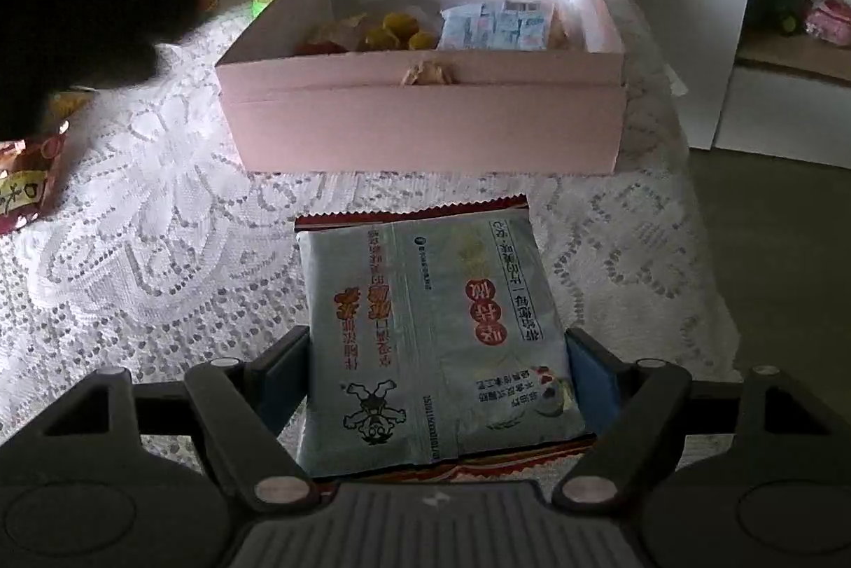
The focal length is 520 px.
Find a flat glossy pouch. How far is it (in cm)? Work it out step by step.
Pixel: (437, 337)
Endpoints: (309, 349), (562, 324)
Span in the image = √((562 − 309)² + (349 − 324)²) = 254 px
Physical span ≈ 6.4 cm
Distance = focal length × physical span / span in the image = 520 × 6.4 / 254 = 13.1 cm
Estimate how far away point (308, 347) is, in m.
0.126
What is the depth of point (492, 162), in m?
0.254
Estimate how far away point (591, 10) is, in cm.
29.1
